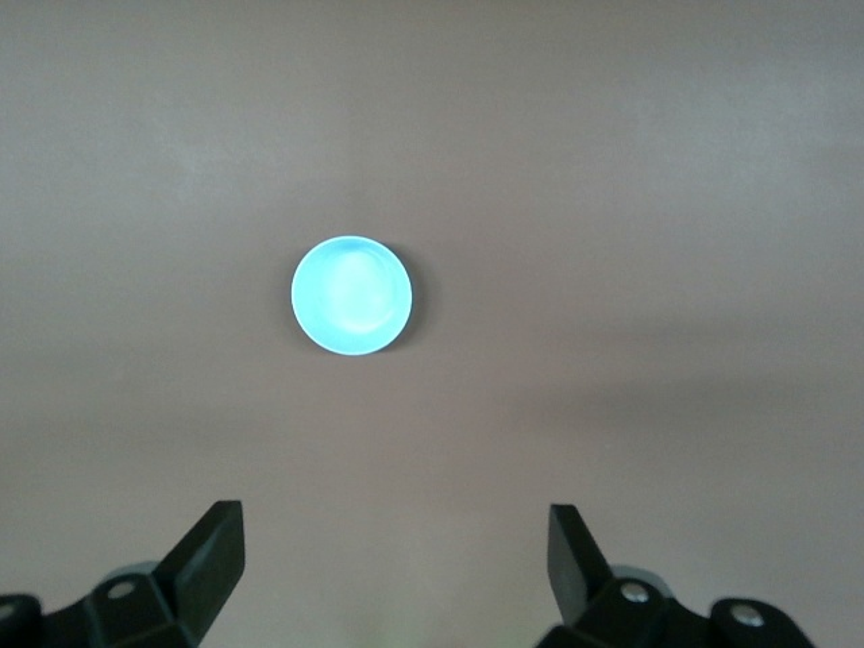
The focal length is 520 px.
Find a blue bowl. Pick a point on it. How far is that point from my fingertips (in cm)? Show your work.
Where the fingertips would meet: pixel (401, 516), depth ≈ 16.4 cm
Blue bowl: pixel (353, 294), depth ≈ 55.9 cm
Ahead = object depth − fingertip depth = 55.9 − 16.4 = 39.5 cm
Right of the fingertips ≈ -7.7 cm
Down from the fingertips ≈ -9.3 cm
Distance = √(ahead² + right² + down²) = √(39.5² + (-7.7)² + (-9.3)²) = 41.3 cm
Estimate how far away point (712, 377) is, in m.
0.575
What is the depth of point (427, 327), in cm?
57.0
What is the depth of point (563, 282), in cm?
55.8
